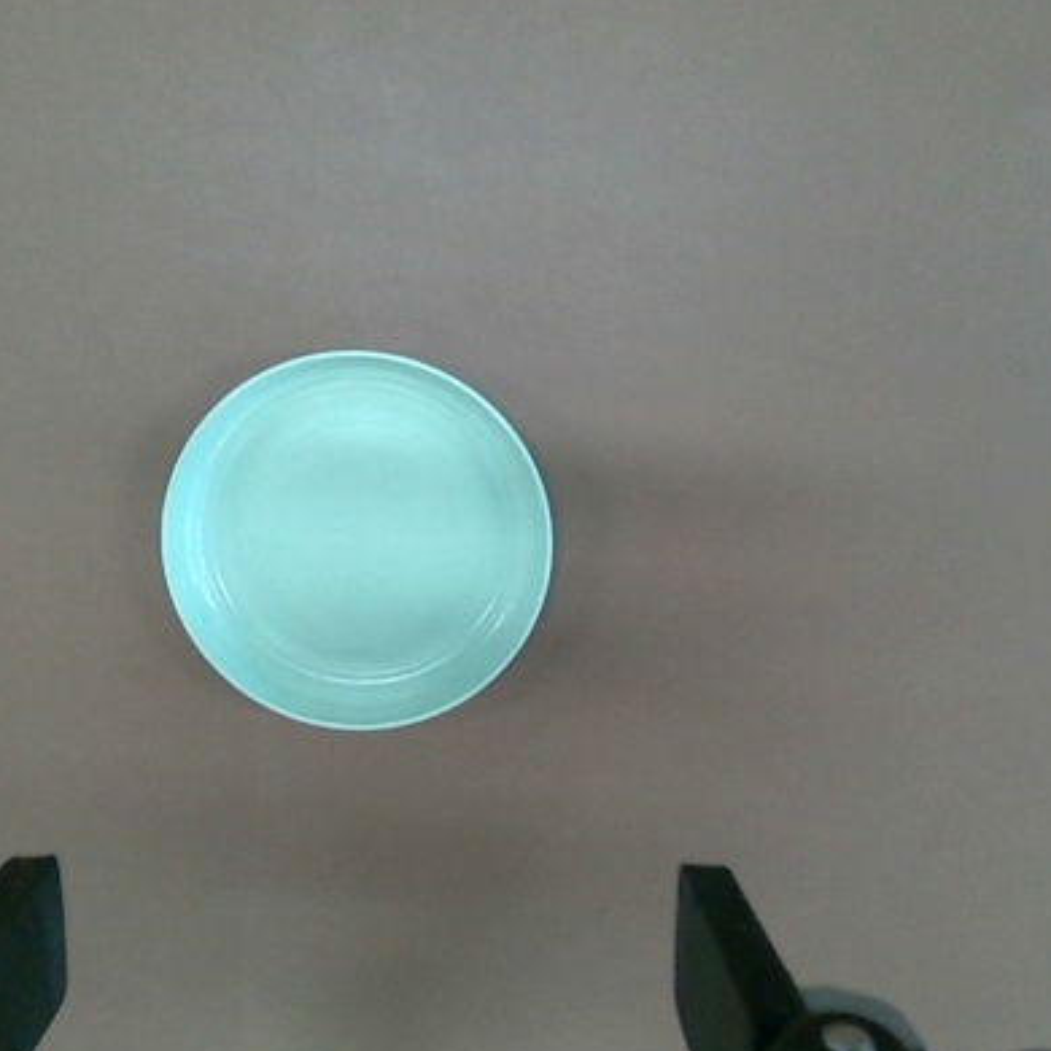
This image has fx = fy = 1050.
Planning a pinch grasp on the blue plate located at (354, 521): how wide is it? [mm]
about 198 millimeters

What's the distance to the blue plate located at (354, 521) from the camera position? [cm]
about 55.0 centimeters

